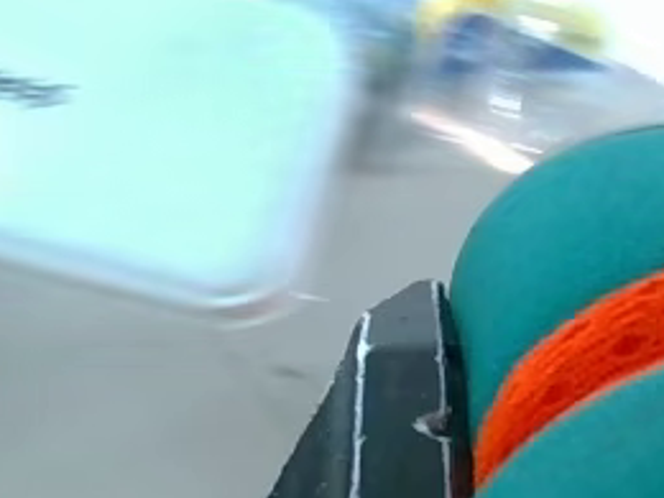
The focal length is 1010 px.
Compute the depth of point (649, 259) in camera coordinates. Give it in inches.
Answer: 2.7
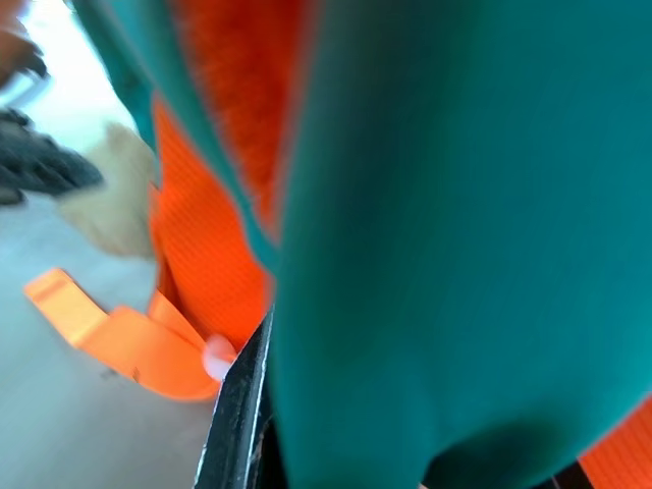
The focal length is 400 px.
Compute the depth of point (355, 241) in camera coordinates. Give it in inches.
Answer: 2.2
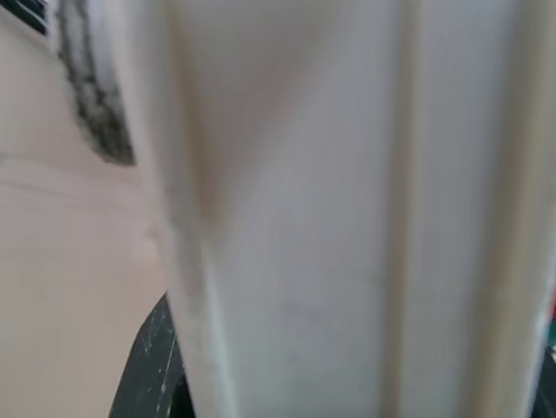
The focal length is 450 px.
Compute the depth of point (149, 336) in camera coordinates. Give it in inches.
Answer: 2.8
